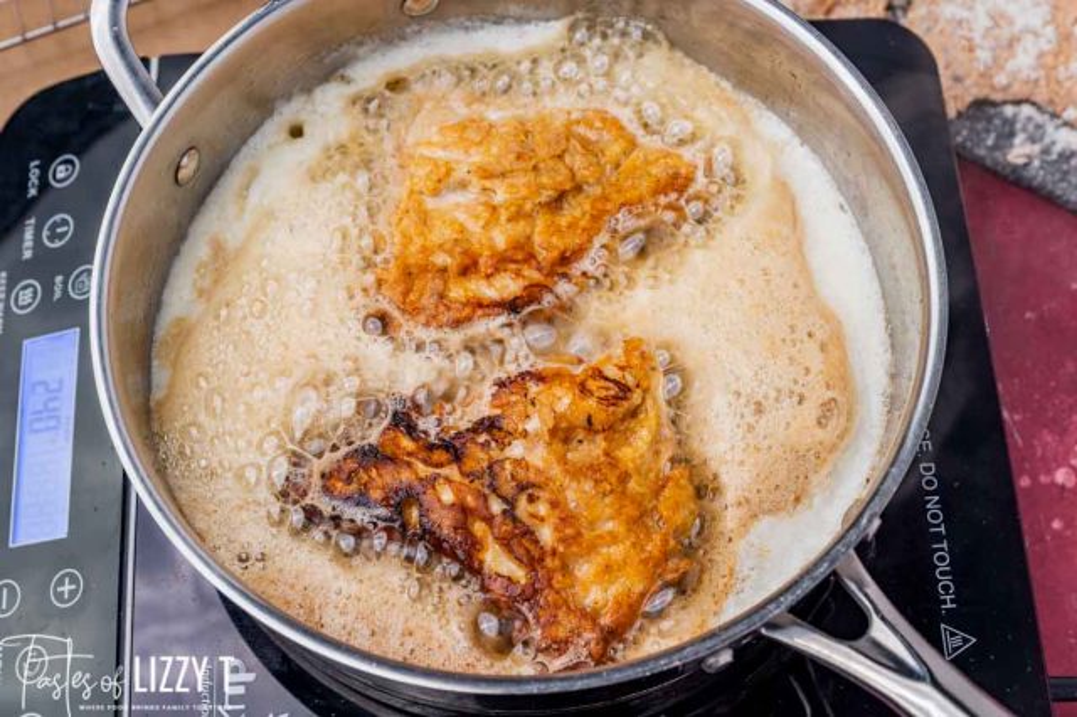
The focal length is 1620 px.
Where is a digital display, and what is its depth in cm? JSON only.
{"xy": [44, 438], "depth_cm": 67.4}
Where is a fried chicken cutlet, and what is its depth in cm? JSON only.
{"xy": [546, 497], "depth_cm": 59.9}
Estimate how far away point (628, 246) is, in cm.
65.5
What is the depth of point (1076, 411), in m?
0.756
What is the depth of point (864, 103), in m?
0.613
